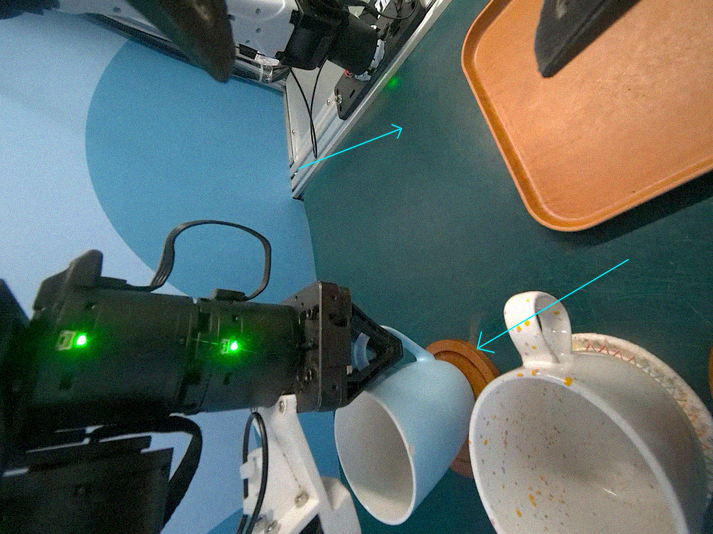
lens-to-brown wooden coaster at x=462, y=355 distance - 27.9 cm
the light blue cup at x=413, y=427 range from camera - 20.6 cm
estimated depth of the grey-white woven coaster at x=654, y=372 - 16.8 cm
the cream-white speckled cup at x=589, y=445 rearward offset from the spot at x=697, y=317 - 3.9 cm
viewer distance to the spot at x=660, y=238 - 16.8 cm
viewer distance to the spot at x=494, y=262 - 26.0 cm
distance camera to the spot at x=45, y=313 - 13.3 cm
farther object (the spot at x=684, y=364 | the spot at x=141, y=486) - the spot at x=684, y=364
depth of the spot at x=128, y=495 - 13.1 cm
